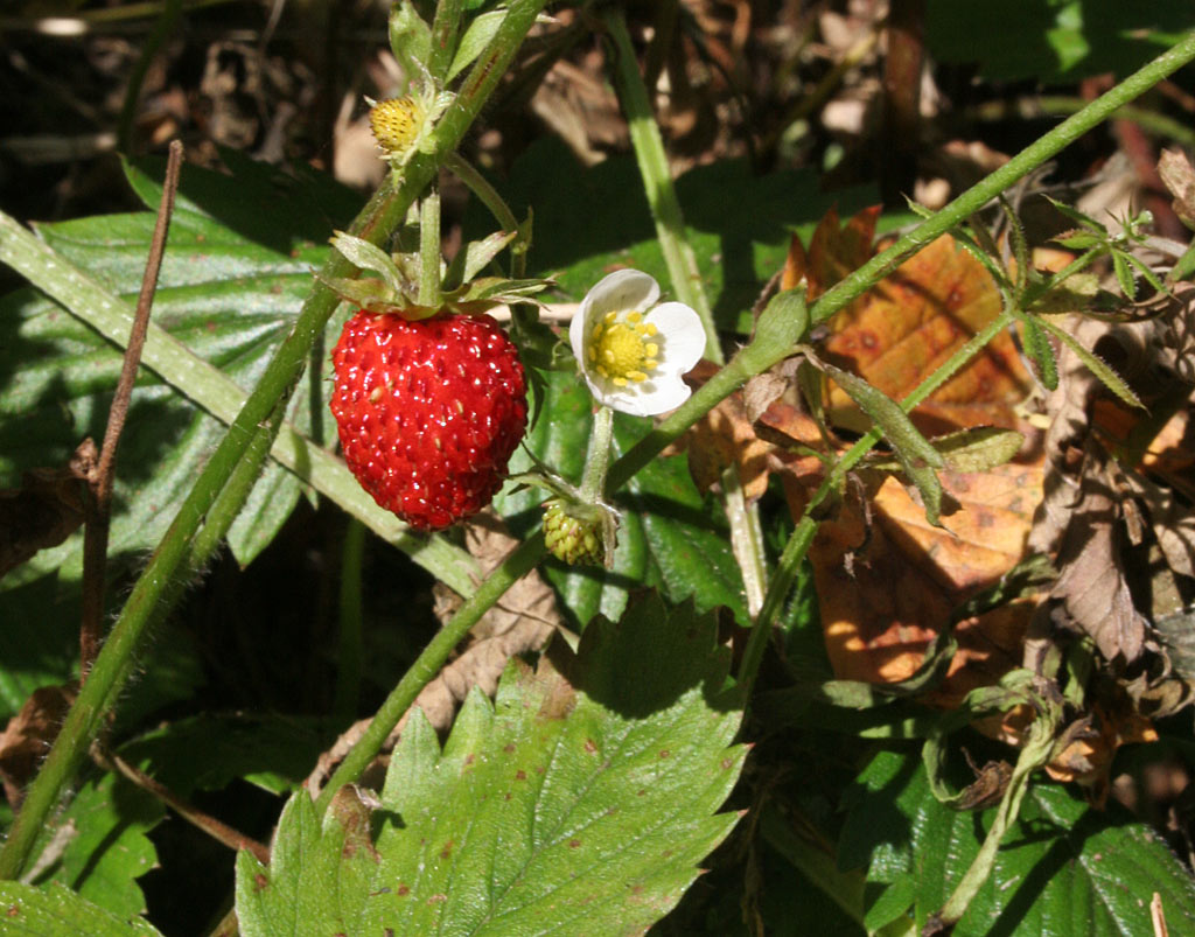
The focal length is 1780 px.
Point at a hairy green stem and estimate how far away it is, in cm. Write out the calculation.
Pixel: (836, 482)
Endpoints: (739, 679), (1000, 313)
Size in pixels = √((1000 - 739)² + (679 - 313)²) = 450 px
Real size ≈ 3.3 cm
Depth = focal length · real size / size in pixels = 1780 · 3.3 / 450 = 13.1 cm
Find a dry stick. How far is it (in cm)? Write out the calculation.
Pixel: (112, 436)
Endpoints: (79, 680), (175, 140)
Size in pixels = √((175 - 79)² + (680 - 140)²) = 548 px
Real size ≈ 4.4 cm
Depth = focal length · real size / size in pixels = 1780 · 4.4 / 548 = 14.3 cm
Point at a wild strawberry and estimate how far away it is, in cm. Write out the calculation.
Pixel: (430, 411)
Endpoints: (407, 321), (453, 522)
Size in pixels = √((453 - 407)² + (522 - 321)²) = 206 px
Real size ≈ 1.4 cm
Depth = focal length · real size / size in pixels = 1780 · 1.4 / 206 = 12.1 cm
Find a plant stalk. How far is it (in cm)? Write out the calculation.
Pixel: (659, 184)
Endpoints: (609, 14), (712, 361)
Size in pixels = √((712 - 609)² + (361 - 14)²) = 362 px
Real size ≈ 3.2 cm
Depth = focal length · real size / size in pixels = 1780 · 3.2 / 362 = 15.7 cm
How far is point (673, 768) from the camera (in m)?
0.132
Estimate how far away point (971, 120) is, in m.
0.209
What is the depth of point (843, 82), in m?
0.216
